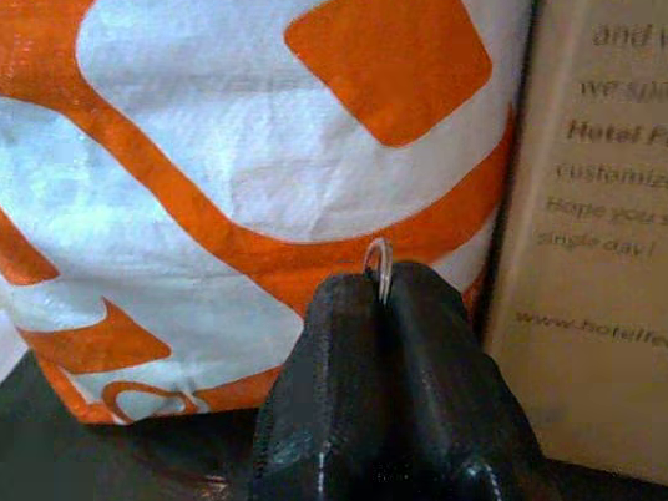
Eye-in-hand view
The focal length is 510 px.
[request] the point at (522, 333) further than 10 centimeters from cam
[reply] Yes
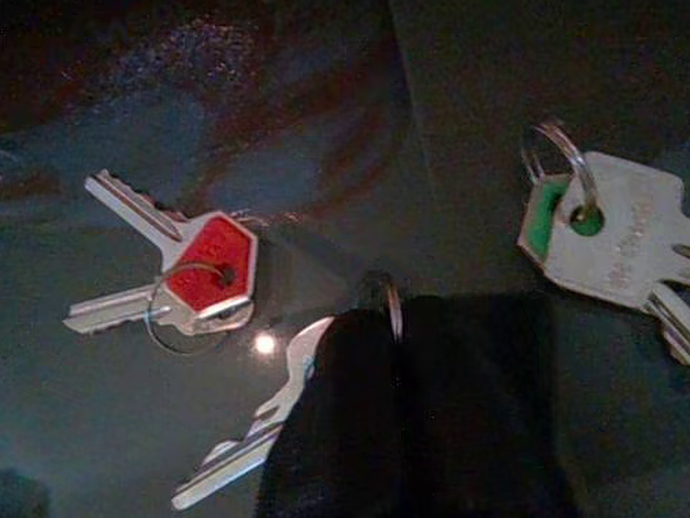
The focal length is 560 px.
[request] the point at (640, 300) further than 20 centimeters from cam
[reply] No
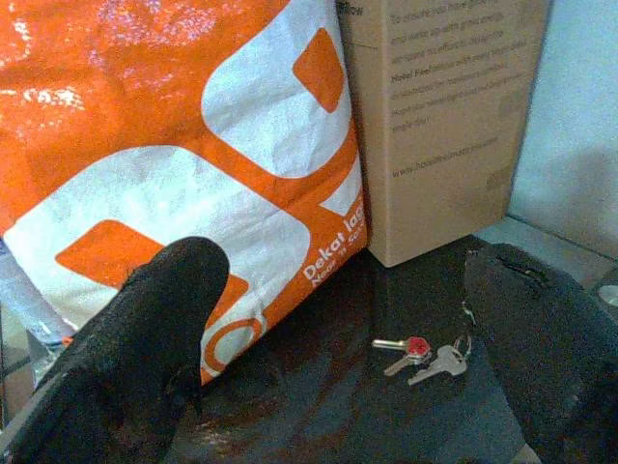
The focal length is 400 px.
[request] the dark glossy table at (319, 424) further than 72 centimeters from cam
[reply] No
